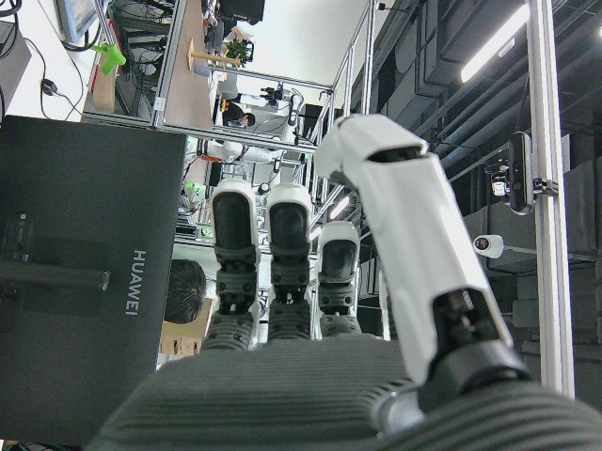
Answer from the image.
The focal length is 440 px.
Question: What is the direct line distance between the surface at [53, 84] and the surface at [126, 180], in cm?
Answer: As the crow flies, the surface at [53, 84] to the surface at [126, 180] is 52.2 cm.

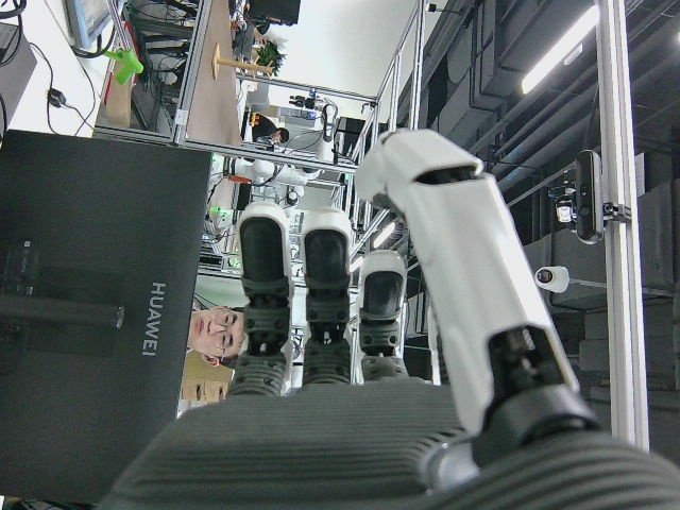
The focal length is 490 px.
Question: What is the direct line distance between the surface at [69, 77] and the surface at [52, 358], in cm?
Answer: As the crow flies, the surface at [69, 77] to the surface at [52, 358] is 75.1 cm.

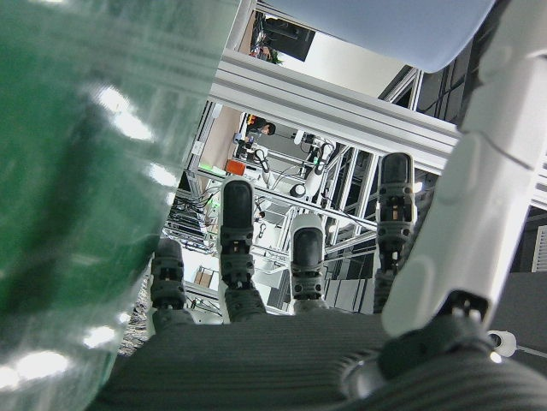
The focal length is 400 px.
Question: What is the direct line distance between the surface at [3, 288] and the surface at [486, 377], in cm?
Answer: As the crow flies, the surface at [3, 288] to the surface at [486, 377] is 10.4 cm.

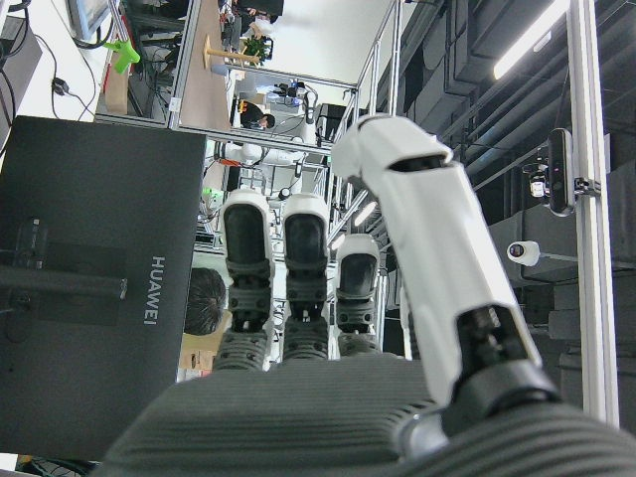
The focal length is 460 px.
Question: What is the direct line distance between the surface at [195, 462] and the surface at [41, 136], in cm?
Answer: As the crow flies, the surface at [195, 462] to the surface at [41, 136] is 77.8 cm.

